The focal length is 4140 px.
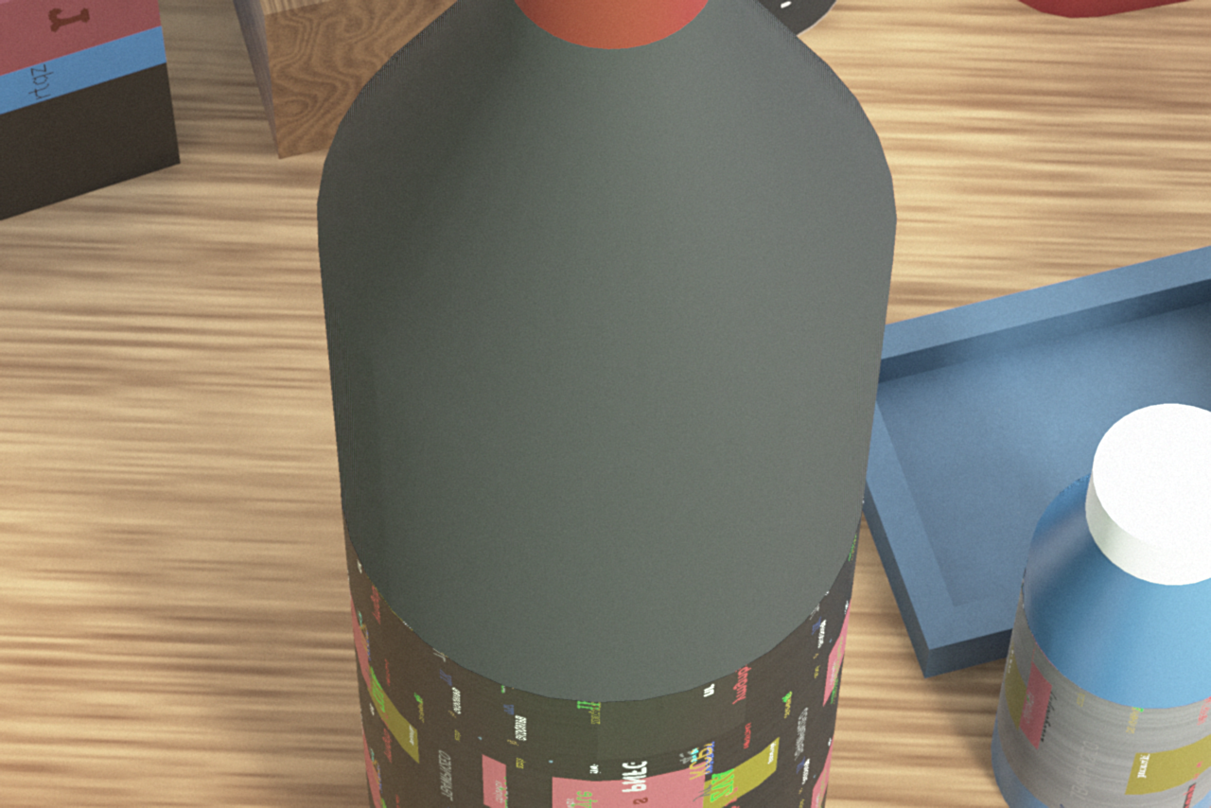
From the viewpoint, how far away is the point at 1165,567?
2.429 ft

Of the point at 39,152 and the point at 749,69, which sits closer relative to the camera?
the point at 749,69

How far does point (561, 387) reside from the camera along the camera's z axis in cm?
59.9

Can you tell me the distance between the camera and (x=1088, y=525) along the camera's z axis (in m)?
0.752

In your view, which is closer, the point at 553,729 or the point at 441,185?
the point at 441,185

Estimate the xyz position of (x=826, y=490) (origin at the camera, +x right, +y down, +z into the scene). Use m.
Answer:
(0.034, 0.014, 0.647)

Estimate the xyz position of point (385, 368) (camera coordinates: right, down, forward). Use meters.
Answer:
(-0.032, -0.005, 0.612)

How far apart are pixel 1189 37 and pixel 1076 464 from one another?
11.8 centimetres

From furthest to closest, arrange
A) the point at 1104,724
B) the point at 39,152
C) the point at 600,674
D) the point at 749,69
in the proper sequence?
the point at 39,152
the point at 1104,724
the point at 600,674
the point at 749,69

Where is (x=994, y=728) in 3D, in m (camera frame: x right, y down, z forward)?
(0.078, 0.065, 0.833)

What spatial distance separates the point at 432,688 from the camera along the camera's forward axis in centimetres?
69.0

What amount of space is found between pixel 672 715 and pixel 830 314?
97 mm

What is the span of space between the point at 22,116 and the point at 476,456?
11.42 inches

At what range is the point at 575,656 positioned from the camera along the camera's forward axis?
65.9 cm

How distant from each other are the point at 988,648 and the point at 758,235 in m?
0.267

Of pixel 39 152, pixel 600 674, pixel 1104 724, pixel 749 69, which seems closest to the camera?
pixel 749 69

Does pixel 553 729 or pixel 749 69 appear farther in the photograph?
pixel 553 729

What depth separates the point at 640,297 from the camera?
0.591 m

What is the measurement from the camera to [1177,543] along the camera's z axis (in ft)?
2.411

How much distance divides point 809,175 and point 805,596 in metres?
0.095

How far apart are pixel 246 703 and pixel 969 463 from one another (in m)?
0.160

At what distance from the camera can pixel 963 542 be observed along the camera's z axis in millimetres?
861

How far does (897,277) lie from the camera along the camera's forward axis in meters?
0.898
